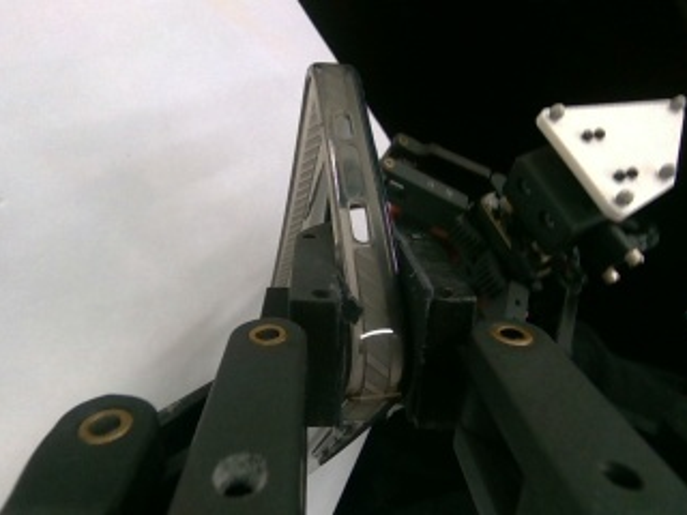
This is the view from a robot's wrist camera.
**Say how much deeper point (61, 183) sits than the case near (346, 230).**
5.1 in

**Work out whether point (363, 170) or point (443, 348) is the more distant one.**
Point (363, 170)

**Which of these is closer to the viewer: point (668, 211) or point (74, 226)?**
Point (74, 226)

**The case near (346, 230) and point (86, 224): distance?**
7.4 in

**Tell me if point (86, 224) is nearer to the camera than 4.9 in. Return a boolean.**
False

